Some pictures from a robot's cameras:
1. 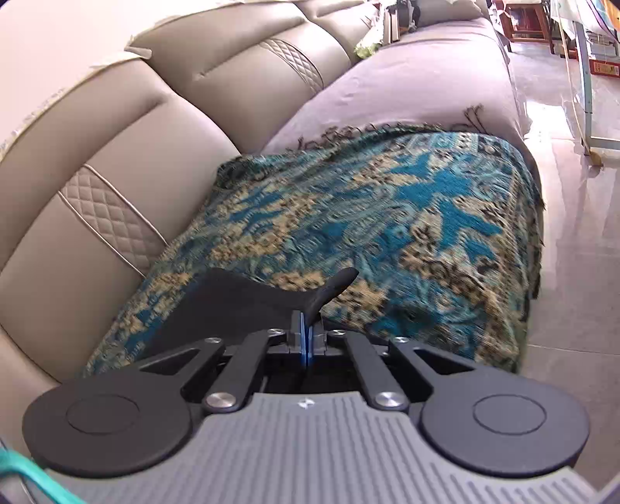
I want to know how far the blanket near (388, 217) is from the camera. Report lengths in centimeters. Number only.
25.4
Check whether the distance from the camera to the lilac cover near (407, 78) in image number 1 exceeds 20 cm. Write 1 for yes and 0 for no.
1
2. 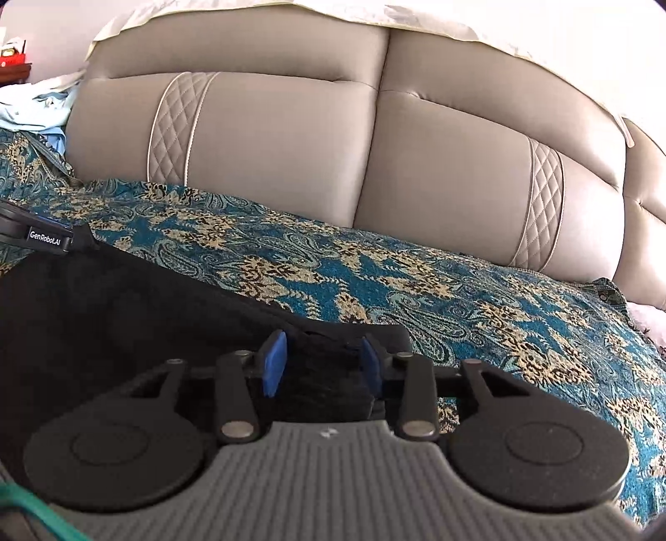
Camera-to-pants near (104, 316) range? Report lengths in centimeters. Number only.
13.9
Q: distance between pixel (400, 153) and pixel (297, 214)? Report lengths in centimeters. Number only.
19.5
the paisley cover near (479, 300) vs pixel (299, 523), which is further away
paisley cover near (479, 300)
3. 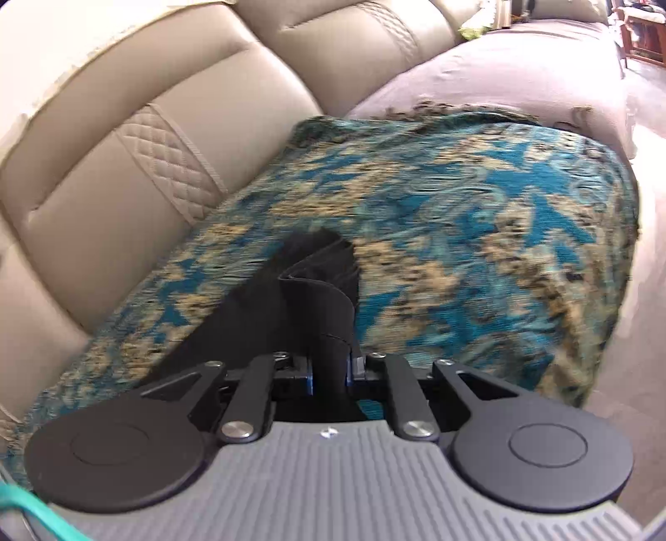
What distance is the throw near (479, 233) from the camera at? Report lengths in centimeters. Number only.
19.9
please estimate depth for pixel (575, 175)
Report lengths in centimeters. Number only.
20.1
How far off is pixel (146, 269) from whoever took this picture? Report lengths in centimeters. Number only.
46.8
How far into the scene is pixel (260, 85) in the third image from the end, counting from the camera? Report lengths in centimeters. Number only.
67.0
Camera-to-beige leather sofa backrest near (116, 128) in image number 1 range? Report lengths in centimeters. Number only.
47.2
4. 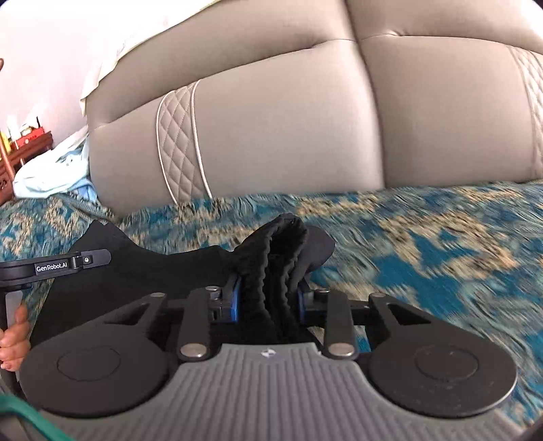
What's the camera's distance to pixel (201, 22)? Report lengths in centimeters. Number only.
36.2
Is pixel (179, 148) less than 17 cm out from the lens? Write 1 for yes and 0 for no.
0
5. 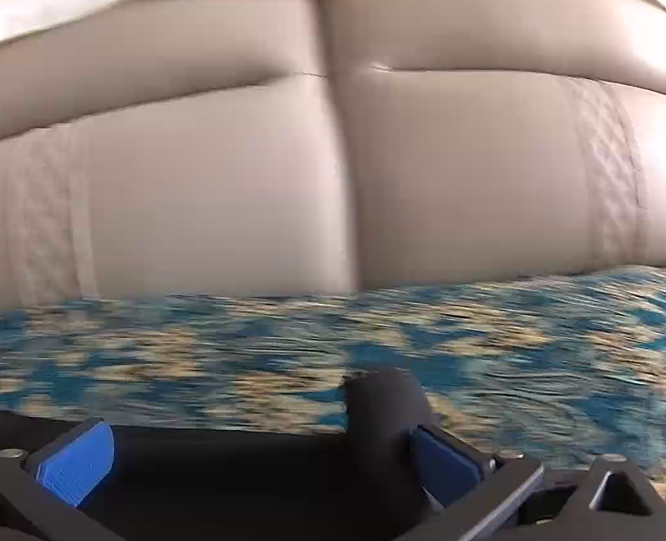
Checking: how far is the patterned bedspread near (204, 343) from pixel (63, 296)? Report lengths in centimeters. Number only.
23.1
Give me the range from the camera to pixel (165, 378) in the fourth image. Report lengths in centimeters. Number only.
4.5
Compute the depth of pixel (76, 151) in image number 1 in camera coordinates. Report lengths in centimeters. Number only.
41.4
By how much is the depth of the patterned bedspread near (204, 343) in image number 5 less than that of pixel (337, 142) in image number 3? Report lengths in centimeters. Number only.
8.9
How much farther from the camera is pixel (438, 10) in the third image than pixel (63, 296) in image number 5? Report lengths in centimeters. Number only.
28.8
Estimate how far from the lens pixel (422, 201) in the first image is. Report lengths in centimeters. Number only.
25.2
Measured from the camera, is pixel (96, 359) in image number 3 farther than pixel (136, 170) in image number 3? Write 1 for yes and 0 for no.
0
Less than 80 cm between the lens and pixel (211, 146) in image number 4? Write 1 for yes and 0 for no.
1
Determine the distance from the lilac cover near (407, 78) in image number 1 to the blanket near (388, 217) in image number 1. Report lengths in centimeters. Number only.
44.6
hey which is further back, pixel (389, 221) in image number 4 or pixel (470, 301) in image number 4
pixel (389, 221) in image number 4
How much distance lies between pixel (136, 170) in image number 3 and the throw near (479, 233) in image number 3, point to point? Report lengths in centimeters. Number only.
50.7
